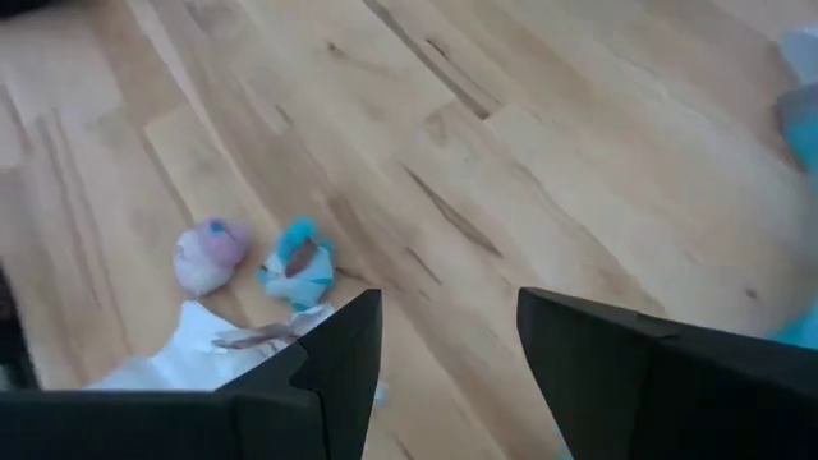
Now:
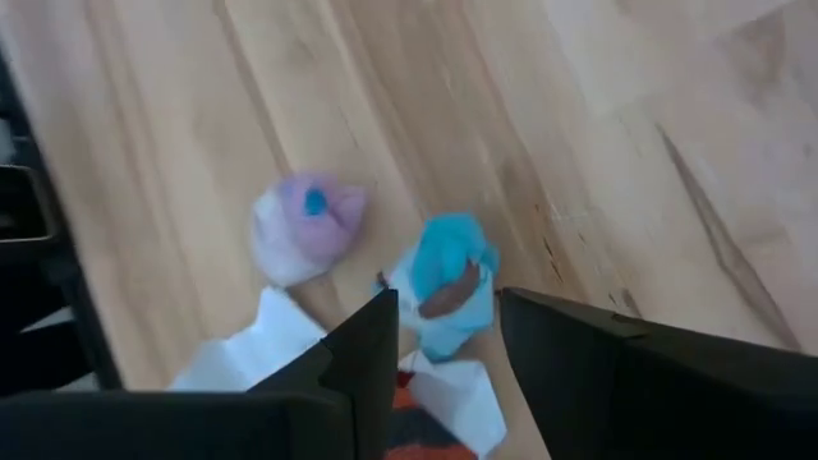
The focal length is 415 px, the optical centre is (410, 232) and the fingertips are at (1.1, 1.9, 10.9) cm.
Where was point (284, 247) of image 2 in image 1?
[199, 258]
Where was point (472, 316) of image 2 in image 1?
[318, 271]
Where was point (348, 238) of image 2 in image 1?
[240, 252]
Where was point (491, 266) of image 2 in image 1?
[327, 249]
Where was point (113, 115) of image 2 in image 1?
[66, 228]
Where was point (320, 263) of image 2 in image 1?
[222, 267]
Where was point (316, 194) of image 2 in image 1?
[217, 223]
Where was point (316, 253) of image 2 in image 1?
[220, 257]
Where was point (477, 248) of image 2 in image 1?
[312, 231]
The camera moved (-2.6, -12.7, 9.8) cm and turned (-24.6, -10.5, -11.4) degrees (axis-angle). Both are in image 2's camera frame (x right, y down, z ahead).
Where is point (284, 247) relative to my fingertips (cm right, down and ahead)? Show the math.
Match in image 1: (199, 258)
Lens distortion: small
Without the rotation = (199, 258) rotated by (24.6, 10.5, 11.4) degrees = (291, 41)
Shift in y = 41 - 247 = -206 px
Pixels from centre = 41 - 232 = -191 px
Depth = (focal length × move down - pixels from centre × move ahead) / shift = (415 × (-12.7) - (-191) × 9.8) / (-206) = (-5270.5 - (-1871.8)) / (-206) = -3398.7 / (-206) = 16.5 cm
Right of the camera = (x - centre x) × depth / focal length = (284 - 410) × 16.5 / 415 = -5.0 cm
Down from the camera = (y - centre y) × depth / focal length = (247 - 232) × 16.5 / 415 = 0.6 cm
From the fingertips = (right, down, depth) - fingertips = (-5.0, 0.6, 16.5) - (1.1, 1.9, 10.9) = (-6.1, -1.3, 5.6) cm
Would the fingertips close on that exact spot? no
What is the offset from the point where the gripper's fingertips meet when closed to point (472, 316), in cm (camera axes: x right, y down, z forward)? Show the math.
Match in image 1: (318, 271)
Lens distortion: small
Without the rotation = (318, 271) rotated by (24.6, 10.5, 11.4) degrees = (405, 77)
Shift in y = 77 - 316 = -239 px
Pixels from centre = 77 - 232 = -155 px
Depth = (focal length × move down - pixels from centre × move ahead) / shift = (415 × (-12.7) - (-155) × 9.8) / (-239) = (-5270.5 - (-1519)) / (-239) = -3751.5 / (-239) = 15.7 cm
Right of the camera = (x - centre x) × depth / focal length = (472 - 410) × 15.7 / 415 = 2.3 cm
Down from the camera = (y - centre y) × depth / focal length = (316 - 232) × 15.7 / 415 = 3.2 cm
From the fingertips = (right, down, depth) - fingertips = (2.3, 3.2, 15.7) - (1.1, 1.9, 10.9) = (1.2, 1.3, 4.8) cm
Would the fingertips close on that exact spot? no
